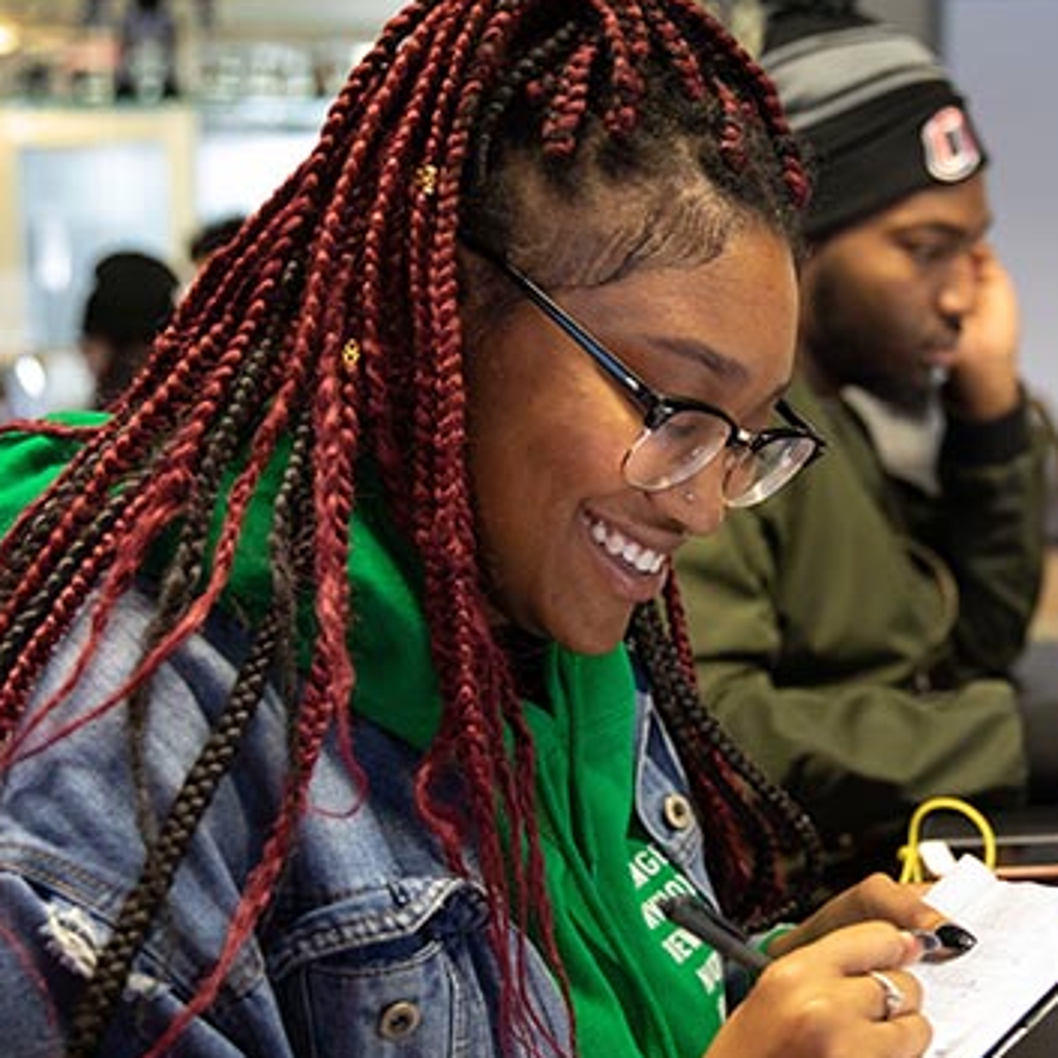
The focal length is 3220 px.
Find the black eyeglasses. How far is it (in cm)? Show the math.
Pixel: (684, 424)
Endpoints: (472, 250), (786, 487)
Apparent size = sqrt((786 - 472)**2 + (487 - 250)**2) = 393 px
Real size ~ 14.7 cm
Distance from the camera = focal length * real size / apparent size = 3220 * 14.7 / 393 = 120.4 cm
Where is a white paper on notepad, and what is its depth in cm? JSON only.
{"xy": [957, 1026], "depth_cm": 117.8}
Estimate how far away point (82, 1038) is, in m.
1.033
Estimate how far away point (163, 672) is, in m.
1.095
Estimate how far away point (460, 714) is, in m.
1.164
